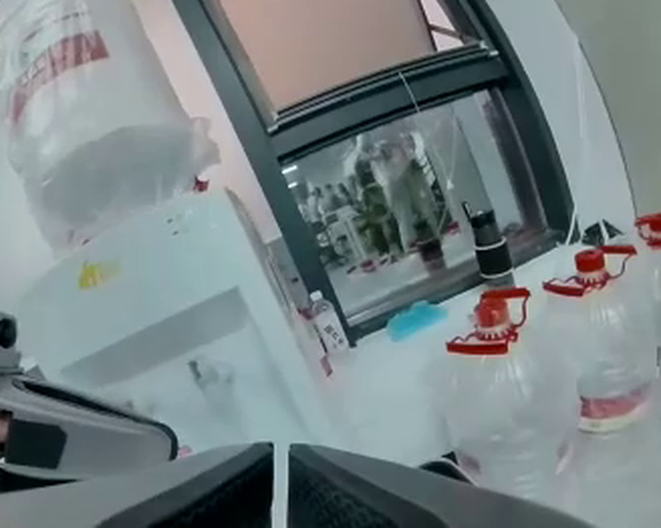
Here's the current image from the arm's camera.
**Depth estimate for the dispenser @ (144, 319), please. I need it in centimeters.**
about 25.8 cm

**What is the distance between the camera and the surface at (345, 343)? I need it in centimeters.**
about 82.1 cm

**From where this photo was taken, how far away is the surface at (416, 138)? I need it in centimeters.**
about 115.9 cm

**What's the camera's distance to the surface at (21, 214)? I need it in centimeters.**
about 82.7 cm

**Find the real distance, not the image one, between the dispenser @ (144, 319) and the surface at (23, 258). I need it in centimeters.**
about 118.5 cm

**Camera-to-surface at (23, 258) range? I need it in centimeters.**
about 84.7 cm

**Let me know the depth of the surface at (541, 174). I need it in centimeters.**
about 102.1 cm

